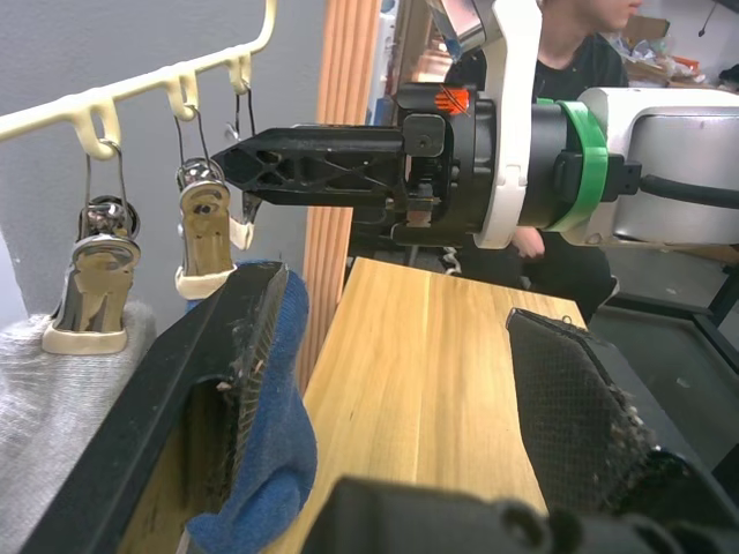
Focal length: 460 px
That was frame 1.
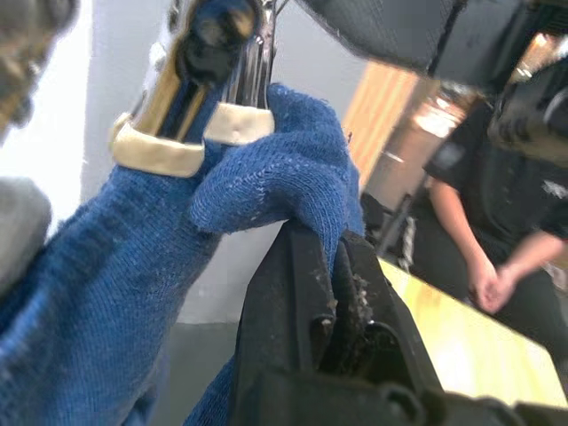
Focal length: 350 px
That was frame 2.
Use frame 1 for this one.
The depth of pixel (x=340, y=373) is 47.2 centimetres.
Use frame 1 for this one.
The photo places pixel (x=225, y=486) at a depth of 6.8 centimetres.
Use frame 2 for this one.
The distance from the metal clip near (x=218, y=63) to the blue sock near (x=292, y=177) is 2.8 centimetres.
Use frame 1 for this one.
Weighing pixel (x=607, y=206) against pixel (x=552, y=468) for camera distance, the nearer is pixel (x=552, y=468).
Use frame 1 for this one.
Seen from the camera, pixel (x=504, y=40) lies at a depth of 14.8 centimetres.
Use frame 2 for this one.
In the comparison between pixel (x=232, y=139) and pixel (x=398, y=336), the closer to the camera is pixel (x=398, y=336).
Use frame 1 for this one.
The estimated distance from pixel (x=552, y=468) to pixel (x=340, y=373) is 40.1 centimetres.
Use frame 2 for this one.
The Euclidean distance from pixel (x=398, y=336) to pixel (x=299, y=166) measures 4.0 centimetres.
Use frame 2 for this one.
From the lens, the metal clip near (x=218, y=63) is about 7.1 centimetres away.
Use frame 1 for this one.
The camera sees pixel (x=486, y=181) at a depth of 15.7 centimetres.
